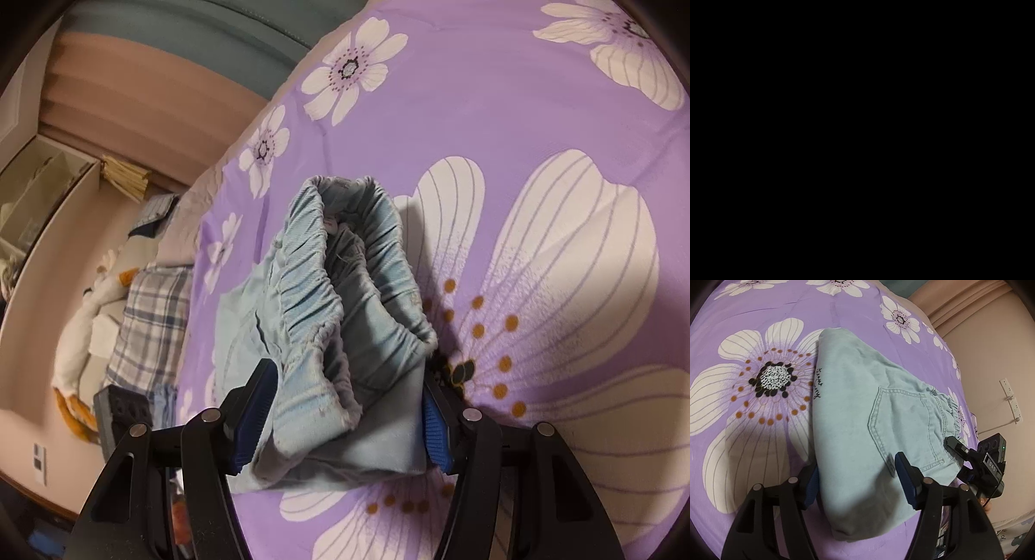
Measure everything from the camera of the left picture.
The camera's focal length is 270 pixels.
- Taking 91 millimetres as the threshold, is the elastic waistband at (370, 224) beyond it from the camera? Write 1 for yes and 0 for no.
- 1
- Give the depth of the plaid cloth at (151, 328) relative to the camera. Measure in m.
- 0.784 metres
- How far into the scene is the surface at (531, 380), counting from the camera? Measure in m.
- 0.071 metres
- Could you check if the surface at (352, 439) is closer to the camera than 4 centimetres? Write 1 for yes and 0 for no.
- 0
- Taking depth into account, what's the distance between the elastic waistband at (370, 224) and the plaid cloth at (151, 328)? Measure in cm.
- 97.4 centimetres
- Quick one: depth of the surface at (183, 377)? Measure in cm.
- 58.7 centimetres
